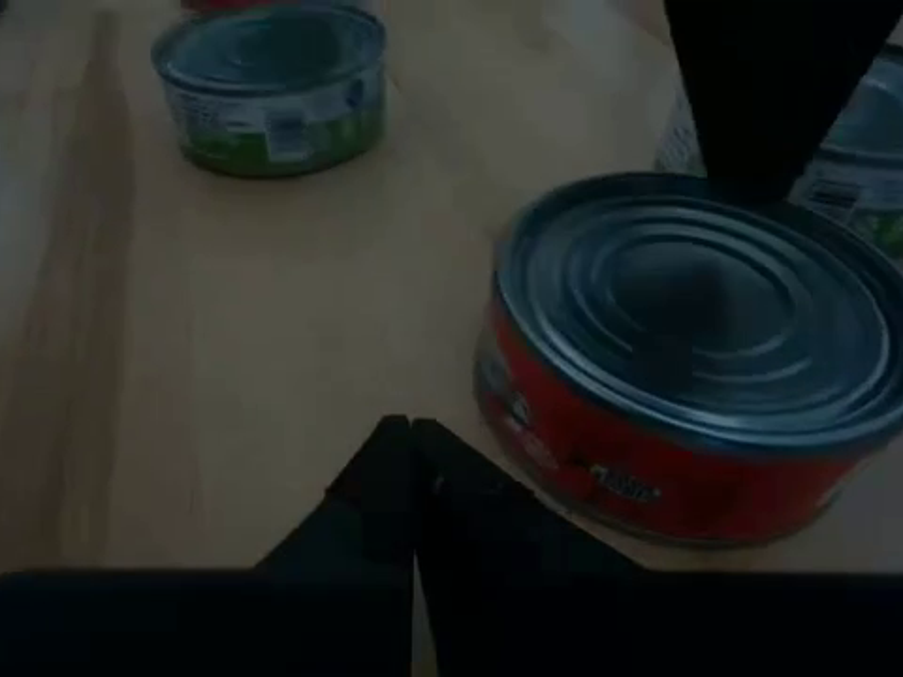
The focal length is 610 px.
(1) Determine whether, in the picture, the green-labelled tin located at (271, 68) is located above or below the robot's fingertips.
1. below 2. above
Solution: 2
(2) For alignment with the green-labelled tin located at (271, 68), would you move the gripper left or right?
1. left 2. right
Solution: 1
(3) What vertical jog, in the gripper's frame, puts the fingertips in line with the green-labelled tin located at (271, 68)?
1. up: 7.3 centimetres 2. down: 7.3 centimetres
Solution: 1
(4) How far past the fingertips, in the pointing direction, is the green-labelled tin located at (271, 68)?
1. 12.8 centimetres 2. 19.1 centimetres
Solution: 1
